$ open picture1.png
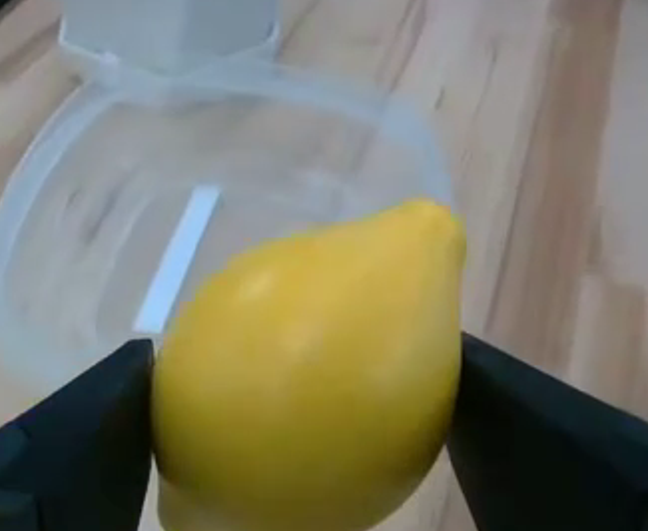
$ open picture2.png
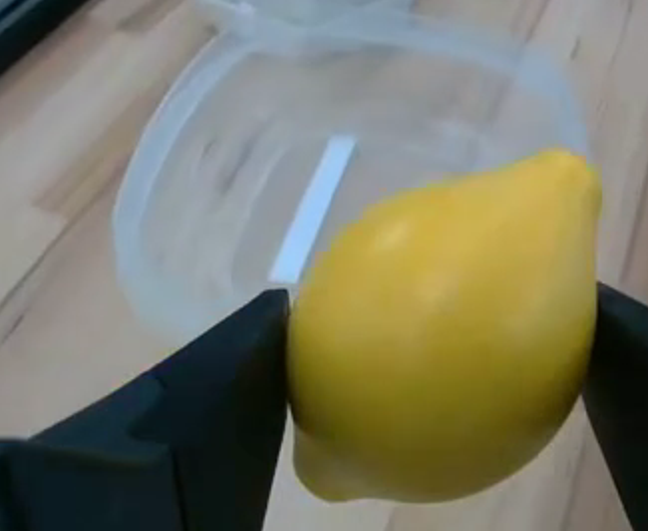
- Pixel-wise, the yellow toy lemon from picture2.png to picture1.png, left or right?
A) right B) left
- B
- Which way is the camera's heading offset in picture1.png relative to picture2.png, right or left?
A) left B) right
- B
